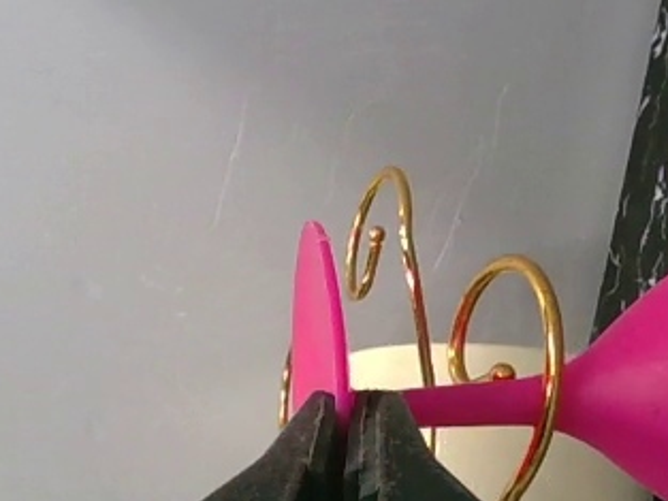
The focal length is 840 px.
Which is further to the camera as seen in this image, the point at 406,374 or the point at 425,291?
the point at 425,291

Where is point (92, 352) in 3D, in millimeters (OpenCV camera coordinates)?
(-181, 78, 640)

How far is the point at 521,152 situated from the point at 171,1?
0.30m

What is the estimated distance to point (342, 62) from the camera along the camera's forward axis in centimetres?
65.8

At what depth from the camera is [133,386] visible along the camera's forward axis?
652 millimetres

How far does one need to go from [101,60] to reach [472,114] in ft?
0.95

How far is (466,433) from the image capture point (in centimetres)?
48.8

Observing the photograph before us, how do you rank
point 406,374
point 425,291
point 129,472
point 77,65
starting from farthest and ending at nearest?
point 425,291
point 129,472
point 77,65
point 406,374

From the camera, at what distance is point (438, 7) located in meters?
0.67

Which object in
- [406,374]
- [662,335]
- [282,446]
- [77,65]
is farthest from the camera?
[77,65]

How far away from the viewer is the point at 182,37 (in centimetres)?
62.4

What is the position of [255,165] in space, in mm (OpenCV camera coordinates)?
(-59, -64, 652)

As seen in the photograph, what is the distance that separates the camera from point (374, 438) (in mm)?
112

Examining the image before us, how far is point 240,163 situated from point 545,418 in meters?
0.51

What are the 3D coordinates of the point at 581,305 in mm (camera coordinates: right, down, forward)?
(217, 49, 723)

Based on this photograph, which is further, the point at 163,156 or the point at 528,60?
the point at 528,60

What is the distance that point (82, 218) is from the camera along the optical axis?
62.4 centimetres

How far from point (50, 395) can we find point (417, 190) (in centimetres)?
32.6

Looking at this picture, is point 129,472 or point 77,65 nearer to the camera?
point 77,65

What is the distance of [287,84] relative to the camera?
649 mm

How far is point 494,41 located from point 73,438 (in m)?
0.46

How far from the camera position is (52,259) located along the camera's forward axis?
623mm

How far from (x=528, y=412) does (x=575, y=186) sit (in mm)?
601
